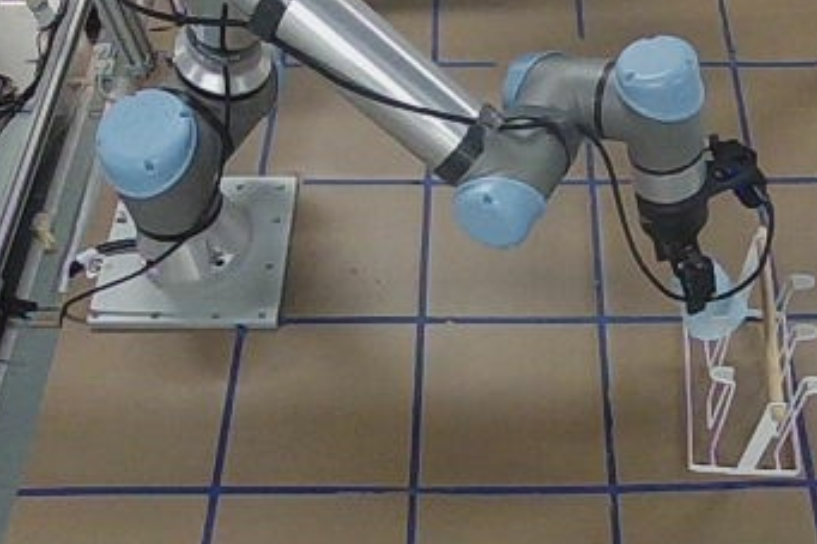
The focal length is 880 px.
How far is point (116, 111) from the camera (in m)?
1.038
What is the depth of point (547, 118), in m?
0.810
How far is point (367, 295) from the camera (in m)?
1.198
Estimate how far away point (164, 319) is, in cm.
117.7
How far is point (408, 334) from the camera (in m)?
1.170
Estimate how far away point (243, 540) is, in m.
1.033
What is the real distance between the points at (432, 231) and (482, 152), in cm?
48.5
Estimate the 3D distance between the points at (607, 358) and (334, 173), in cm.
49.8
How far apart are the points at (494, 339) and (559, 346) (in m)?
0.085
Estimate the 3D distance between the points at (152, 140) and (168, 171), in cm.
3.9
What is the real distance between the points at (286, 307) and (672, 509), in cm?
56.8
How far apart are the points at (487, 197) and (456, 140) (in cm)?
5.6
